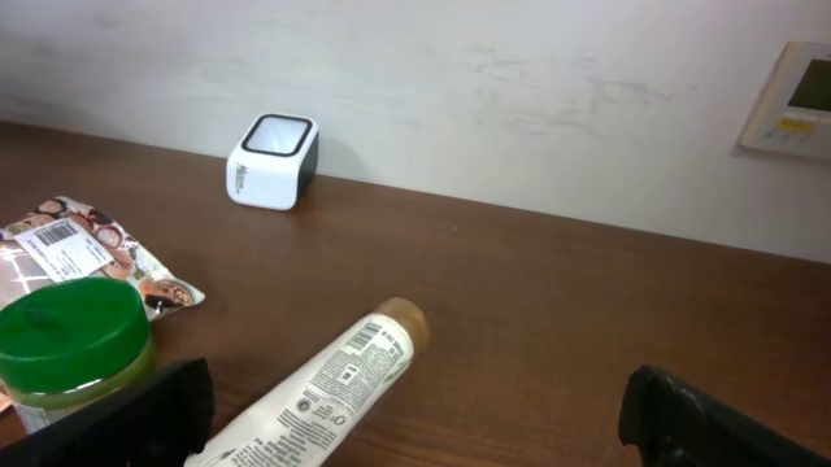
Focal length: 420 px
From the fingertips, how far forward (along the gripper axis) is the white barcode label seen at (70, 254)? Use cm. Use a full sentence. Along the gripper's pointing direction, the white barcode label seen at (70, 254) lies ahead of the fingertips by 22.3 centimetres.
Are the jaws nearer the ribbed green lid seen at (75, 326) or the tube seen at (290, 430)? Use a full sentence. Of the two candidates, the ribbed green lid seen at (75, 326) and the tube seen at (290, 430), the one nearest the TCP is the tube.
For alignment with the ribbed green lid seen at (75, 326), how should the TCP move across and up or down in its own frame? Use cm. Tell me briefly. Go 17.5 centimetres to the left and 6.3 centimetres down.
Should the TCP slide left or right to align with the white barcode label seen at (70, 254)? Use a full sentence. For alignment with the white barcode label seen at (70, 254), the direction of travel is left.
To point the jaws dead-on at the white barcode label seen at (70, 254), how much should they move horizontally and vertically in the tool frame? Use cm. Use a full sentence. The gripper should go 27.5 centimetres to the left and 8.5 centimetres down.
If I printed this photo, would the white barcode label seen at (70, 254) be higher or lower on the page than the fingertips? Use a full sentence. The white barcode label seen at (70, 254) is higher in the photo.
